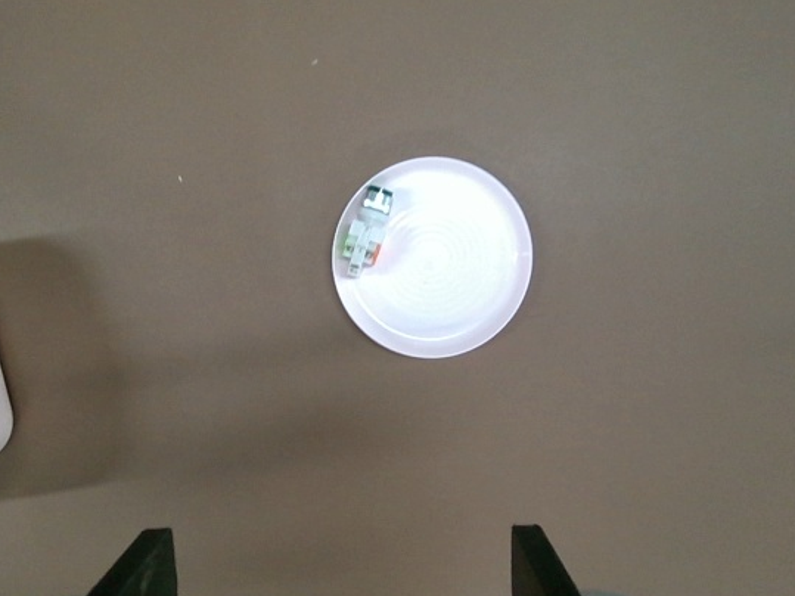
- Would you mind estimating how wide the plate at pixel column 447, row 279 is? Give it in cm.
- The width of the plate at pixel column 447, row 279 is 19 cm.
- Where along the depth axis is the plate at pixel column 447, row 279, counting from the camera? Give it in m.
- The plate at pixel column 447, row 279 lies at roughly 0.54 m from the camera.
